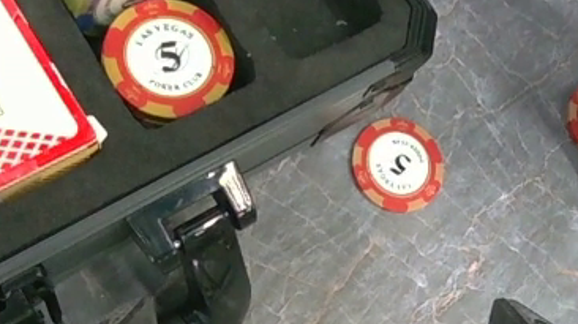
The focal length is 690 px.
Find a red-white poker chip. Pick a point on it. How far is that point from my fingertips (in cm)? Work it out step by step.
Where the fingertips would meet: pixel (322, 319), depth ≈ 14.9 cm
Red-white poker chip: pixel (397, 152), depth ≈ 28.0 cm
Forward = object depth - fingertip depth = 28.0 - 14.9 = 13.1 cm
Right of the fingertips ≈ 2.9 cm
Down from the fingertips ≈ -5.2 cm
Total distance = sqrt(forward^2 + right^2 + down^2) = sqrt(13.1^2 + 2.9^2 + (-5.2)^2) = 14.4 cm
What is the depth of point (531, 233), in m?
0.294
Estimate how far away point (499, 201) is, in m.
0.293
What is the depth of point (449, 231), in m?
0.283
